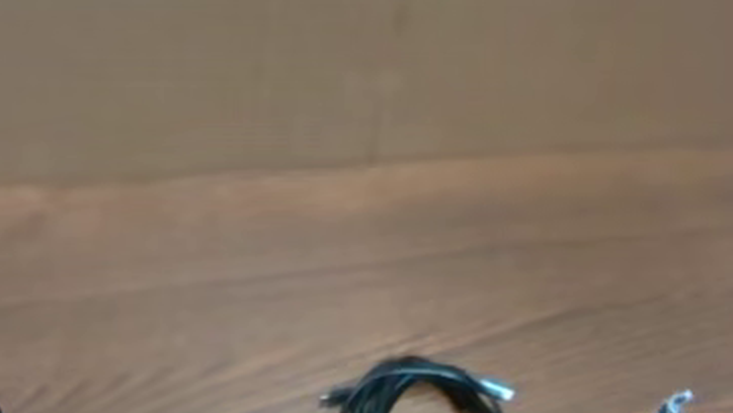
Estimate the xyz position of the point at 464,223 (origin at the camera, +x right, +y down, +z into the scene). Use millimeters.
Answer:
(108, 19, 737)

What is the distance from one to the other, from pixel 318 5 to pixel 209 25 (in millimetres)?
109

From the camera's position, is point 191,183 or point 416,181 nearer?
point 191,183

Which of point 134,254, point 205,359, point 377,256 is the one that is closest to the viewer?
point 205,359

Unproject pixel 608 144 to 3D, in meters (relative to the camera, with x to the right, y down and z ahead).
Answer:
(0.330, -0.085, 0.916)

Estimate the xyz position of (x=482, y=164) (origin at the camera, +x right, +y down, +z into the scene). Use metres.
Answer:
(0.144, -0.052, 0.832)

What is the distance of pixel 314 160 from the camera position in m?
0.775

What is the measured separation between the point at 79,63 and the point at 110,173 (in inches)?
5.19

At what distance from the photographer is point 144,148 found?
2.269 feet

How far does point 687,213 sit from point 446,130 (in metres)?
0.313

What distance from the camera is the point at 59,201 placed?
65.8cm

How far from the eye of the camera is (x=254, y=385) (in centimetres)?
53.3

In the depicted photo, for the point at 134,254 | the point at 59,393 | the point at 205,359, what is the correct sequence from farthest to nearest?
the point at 134,254 → the point at 205,359 → the point at 59,393

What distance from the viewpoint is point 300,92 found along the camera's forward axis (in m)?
0.707

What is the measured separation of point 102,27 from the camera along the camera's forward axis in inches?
23.44

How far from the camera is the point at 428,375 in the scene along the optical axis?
1.790 feet

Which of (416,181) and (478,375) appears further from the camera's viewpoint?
(416,181)

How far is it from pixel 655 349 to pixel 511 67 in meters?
0.345

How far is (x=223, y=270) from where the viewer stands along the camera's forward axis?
0.624m

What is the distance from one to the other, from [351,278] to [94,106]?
30.6 cm

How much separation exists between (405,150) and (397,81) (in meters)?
0.099

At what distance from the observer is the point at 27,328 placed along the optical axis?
537 mm

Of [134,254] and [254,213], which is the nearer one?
[134,254]
